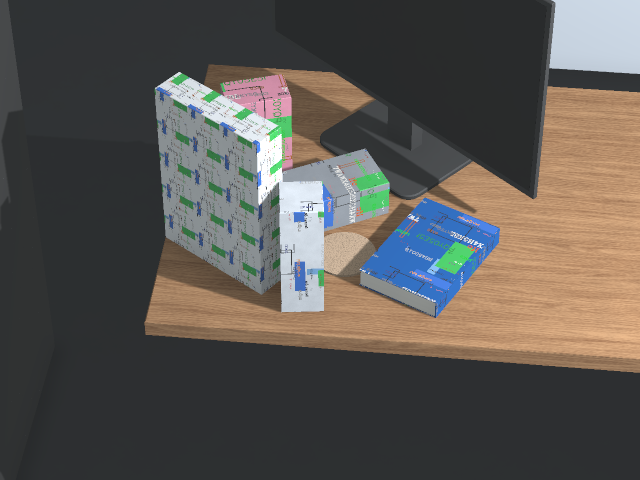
1. Give the 3D distance separating the box located at x=220, y=180 and the spot at x=578, y=373. Give it in feet.
4.1 feet
2. Work out how far the monitor located at x=433, y=83 is from the book located at x=429, y=257. Give it in feet.
0.9 feet
3. What is the distance between the camera and the book located at x=429, y=257? Give it in feet.
9.7 feet
4. Which is the more distant of the monitor located at x=433, y=83 and the spot at x=449, y=366?
the spot at x=449, y=366
5. What distance is the box located at x=220, y=180 from the camera at? Give it in feet.
9.3 feet
6. From where the camera stands, is the spot at x=337, y=414 or the spot at x=417, y=100 closer?
the spot at x=417, y=100
